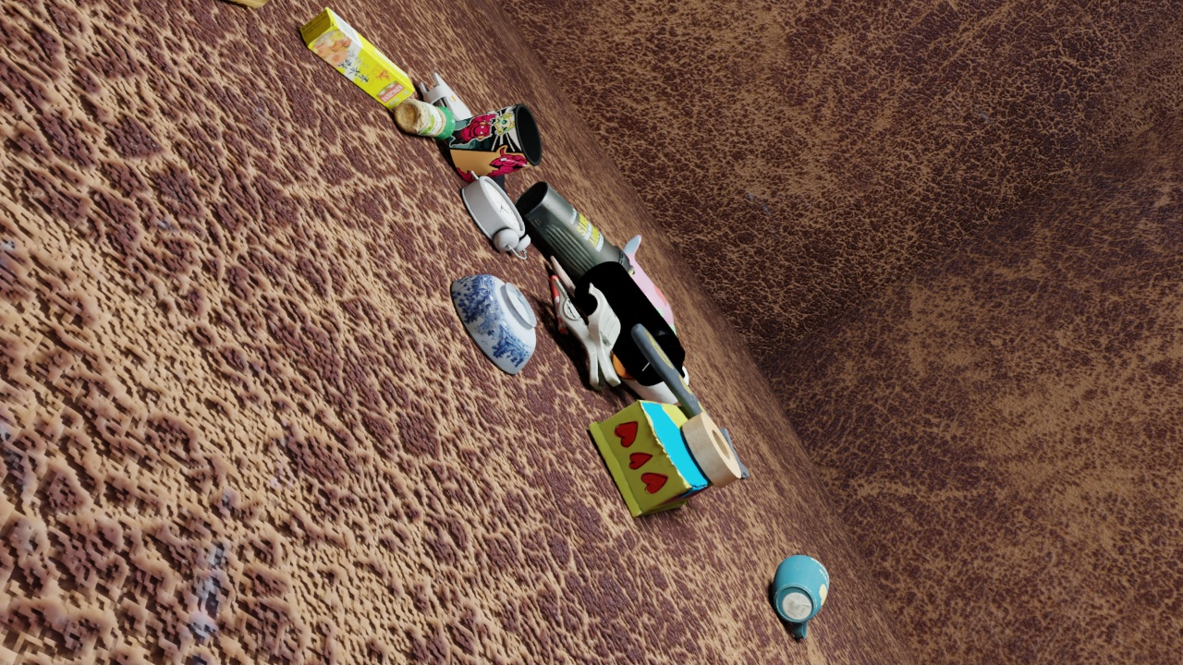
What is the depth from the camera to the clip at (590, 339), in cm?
110.0
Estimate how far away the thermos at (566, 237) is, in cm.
130.0
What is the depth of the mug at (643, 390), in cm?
127.7
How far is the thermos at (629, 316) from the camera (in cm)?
119.9
